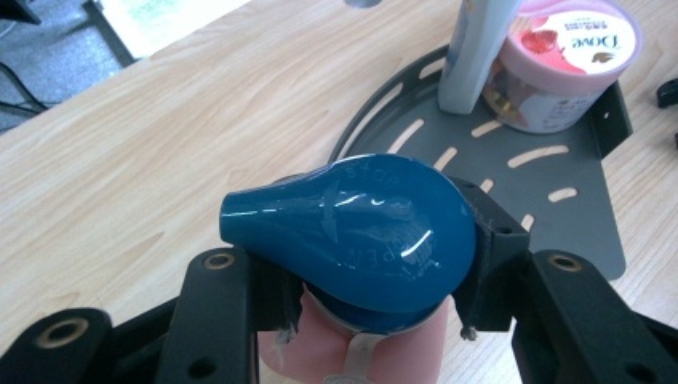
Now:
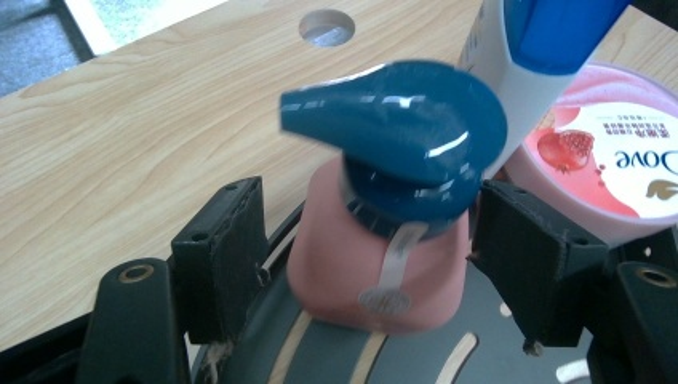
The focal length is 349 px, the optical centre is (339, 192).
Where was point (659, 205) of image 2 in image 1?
[600, 66]
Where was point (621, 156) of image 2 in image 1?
[575, 41]
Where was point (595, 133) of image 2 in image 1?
[558, 30]
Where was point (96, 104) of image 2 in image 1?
[204, 60]
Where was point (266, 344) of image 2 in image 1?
hidden
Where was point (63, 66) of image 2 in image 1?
[107, 71]
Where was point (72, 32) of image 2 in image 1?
[111, 41]
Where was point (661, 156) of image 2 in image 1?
[602, 39]
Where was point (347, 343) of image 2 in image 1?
hidden
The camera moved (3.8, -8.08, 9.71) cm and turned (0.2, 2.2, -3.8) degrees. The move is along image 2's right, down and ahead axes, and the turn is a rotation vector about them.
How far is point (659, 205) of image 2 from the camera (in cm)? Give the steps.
Match in image 1: (600, 66)
Lens distortion: small
Corrected for the turn = (600, 66) rotated by (-0.2, -2.2, 3.8) degrees = (587, 87)
Parallax in y = 87 - 205 = -118 px
Pixels from centre = 87 - 192 = -105 px
Depth = (focal length · move down - pixels from centre · move ahead) / parallax = (349 · (-8.08) - (-105) · 9.71) / (-118) = (-2819.92 - (-1019.55)) / (-118) = -1800.37 / (-118) = 15.3 cm
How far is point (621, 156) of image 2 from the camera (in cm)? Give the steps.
Match in image 1: (575, 41)
Lens distortion: small
Corrected for the turn = (575, 41) rotated by (-0.2, -2.2, 3.8) degrees = (565, 61)
Parallax in y = 61 - 156 = -95 px
Pixels from centre = 61 - 192 = -131 px
Depth = (focal length · move down - pixels from centre · move ahead) / parallax = (349 · (-8.08) - (-131) · 9.71) / (-95) = (-2819.92 - (-1272.01)) / (-95) = -1547.91 / (-95) = 16.3 cm
